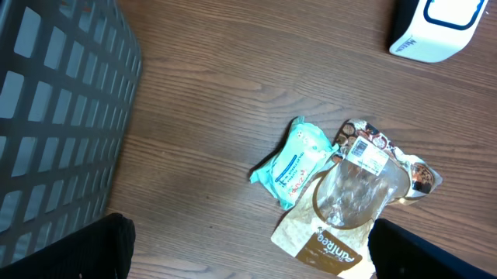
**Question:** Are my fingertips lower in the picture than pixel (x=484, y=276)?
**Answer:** no

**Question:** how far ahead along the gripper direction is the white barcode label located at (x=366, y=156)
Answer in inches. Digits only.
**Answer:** 9.6

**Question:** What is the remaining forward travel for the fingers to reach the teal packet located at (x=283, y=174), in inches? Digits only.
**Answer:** 8.9

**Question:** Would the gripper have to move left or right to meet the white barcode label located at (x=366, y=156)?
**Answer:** right

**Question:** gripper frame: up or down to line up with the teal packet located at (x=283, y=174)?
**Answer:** down

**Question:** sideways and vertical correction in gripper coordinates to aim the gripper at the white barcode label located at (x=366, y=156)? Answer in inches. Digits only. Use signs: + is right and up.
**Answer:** +6.6, -4.2

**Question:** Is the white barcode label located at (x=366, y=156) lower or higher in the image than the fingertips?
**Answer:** higher

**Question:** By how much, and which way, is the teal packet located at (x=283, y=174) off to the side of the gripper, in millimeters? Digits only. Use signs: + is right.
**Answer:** +48

